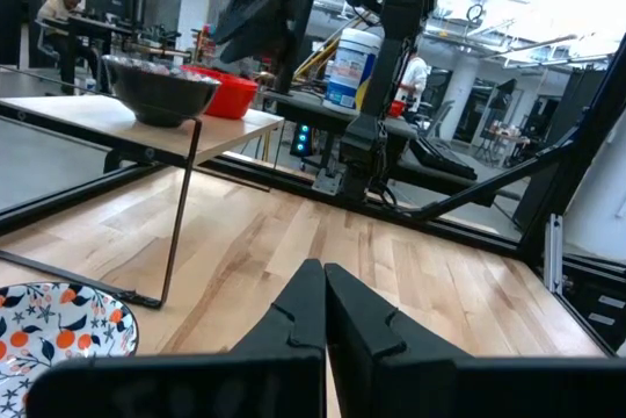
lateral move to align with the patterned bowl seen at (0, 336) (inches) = left by 9.4
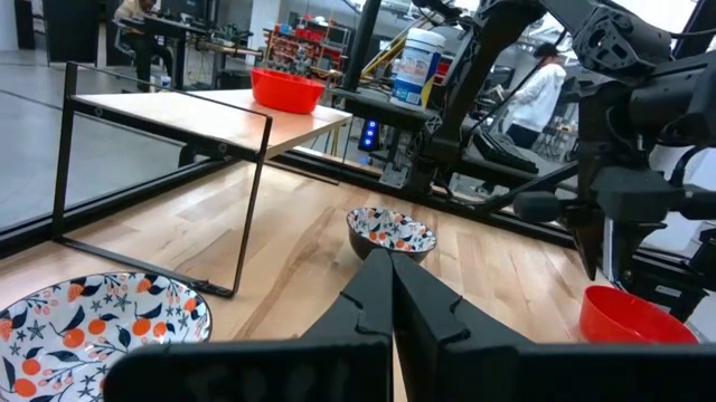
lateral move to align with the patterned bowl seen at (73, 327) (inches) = left by 9.5
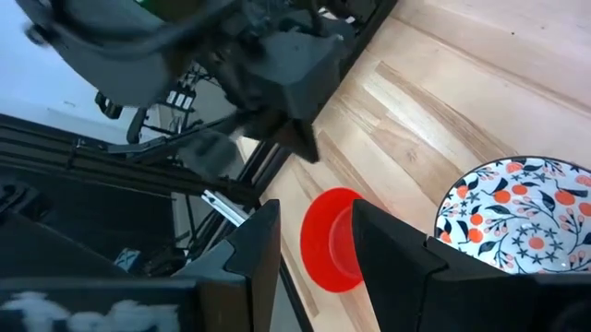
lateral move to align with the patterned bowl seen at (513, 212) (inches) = right by 6.7
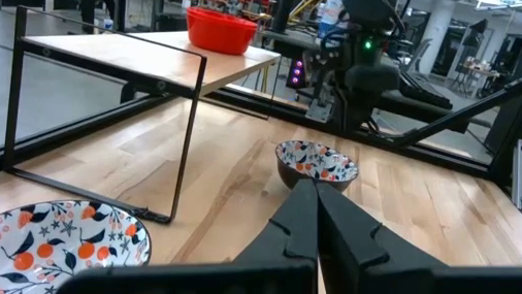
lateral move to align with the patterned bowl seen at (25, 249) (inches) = left by 9.4
